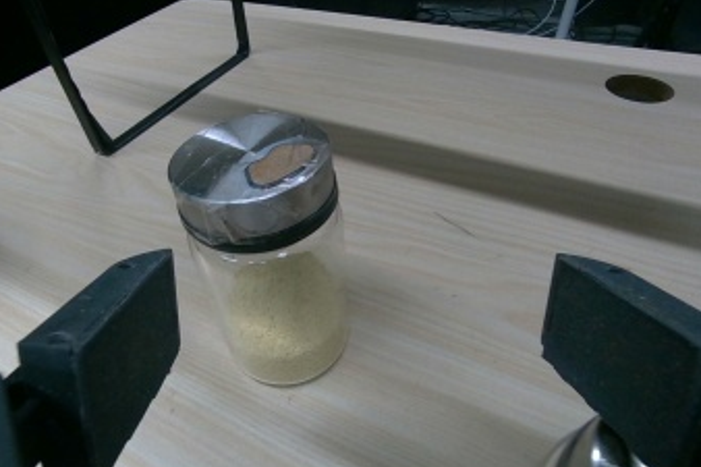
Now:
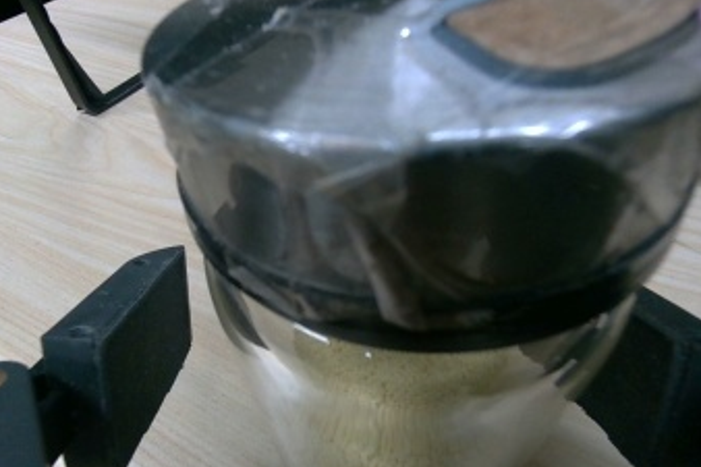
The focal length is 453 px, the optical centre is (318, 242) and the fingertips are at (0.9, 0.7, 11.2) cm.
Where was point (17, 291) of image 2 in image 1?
[70, 274]
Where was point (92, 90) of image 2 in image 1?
[104, 137]
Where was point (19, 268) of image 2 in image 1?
[69, 261]
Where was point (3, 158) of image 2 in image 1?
[44, 188]
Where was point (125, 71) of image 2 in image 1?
[127, 121]
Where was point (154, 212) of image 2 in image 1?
[155, 223]
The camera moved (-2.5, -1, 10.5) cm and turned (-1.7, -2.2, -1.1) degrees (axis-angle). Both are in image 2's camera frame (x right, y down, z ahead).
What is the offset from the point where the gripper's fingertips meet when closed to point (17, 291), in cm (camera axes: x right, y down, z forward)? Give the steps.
In image 1: (70, 274)
Lens distortion: small
Corrected for the turn = (70, 274) rotated by (1.7, 2.2, 1.1) degrees = (92, 256)
Shift in x = 92 - 17 = 75 px
Pixels from centre = 92 - 318 = -226 px
Depth = (focal length * move right - pixels from centre * move ahead) / shift = (453 * (-2.5) - (-226) * 10.5) / 75 = (-1132.5 - (-2373)) / 75 = 1240.5 / 75 = 16.5 cm
Right of the camera = (x - centre x) * depth / focal length = (17 - 318) * 16.5 / 453 = -11.0 cm
Down from the camera = (y - centre y) * depth / focal length = (291 - 242) * 16.5 / 453 = 1.8 cm
From the fingertips = (right, down, depth) - fingertips = (-11.0, 1.8, 16.5) - (0.9, 0.7, 11.2) = (-11.9, 1.1, 5.3) cm
Would closing now pinch that exact spot? no
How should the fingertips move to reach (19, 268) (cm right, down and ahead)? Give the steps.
In image 1: (69, 261)
Lens distortion: small
Corrected for the turn = (69, 261) rotated by (1.7, 2.2, 1.1) degrees = (91, 243)
Shift in x = 91 - 19 = 72 px
Pixels from centre = 91 - 318 = -227 px
Depth = (focal length * move right - pixels from centre * move ahead) / shift = (453 * (-2.5) - (-227) * 10.5) / 72 = (-1132.5 - (-2383.5)) / 72 = 1251 / 72 = 17.4 cm
Right of the camera = (x - centre x) * depth / focal length = (19 - 318) * 17.4 / 453 = -11.5 cm
Down from the camera = (y - centre y) * depth / focal length = (268 - 242) * 17.4 / 453 = 1.0 cm
From the fingertips = (right, down, depth) - fingertips = (-11.5, 1.0, 17.4) - (0.9, 0.7, 11.2) = (-12.4, 0.3, 6.2) cm
Would closing now pinch that exact spot? no
